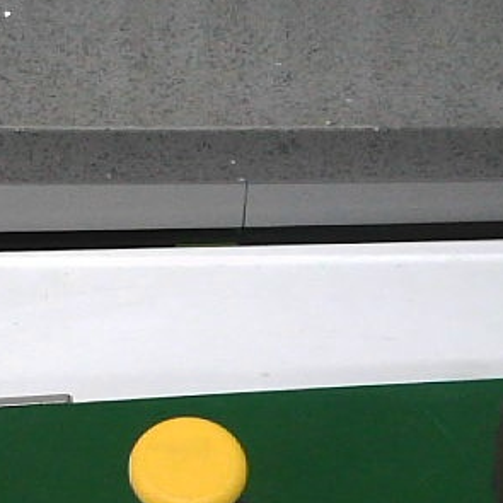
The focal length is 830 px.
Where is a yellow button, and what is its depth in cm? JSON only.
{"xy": [186, 468], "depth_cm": 25.5}
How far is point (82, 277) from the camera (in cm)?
54.3
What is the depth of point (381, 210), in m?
0.57
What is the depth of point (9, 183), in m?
0.53
